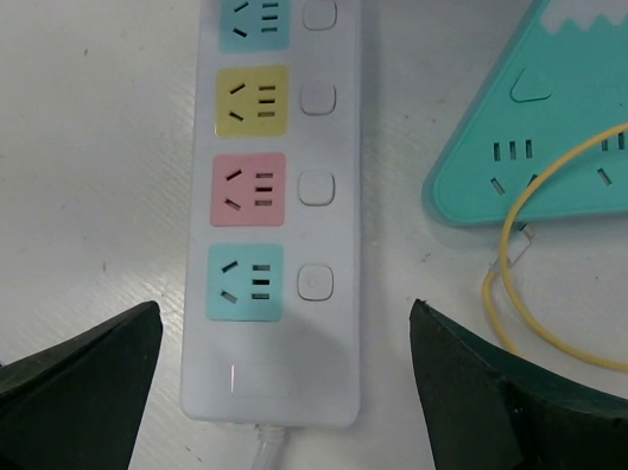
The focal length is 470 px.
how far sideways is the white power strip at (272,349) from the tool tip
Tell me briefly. I'd say 0.006 m to the left.
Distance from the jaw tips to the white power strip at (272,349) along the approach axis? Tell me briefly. I'd say 0.016 m.
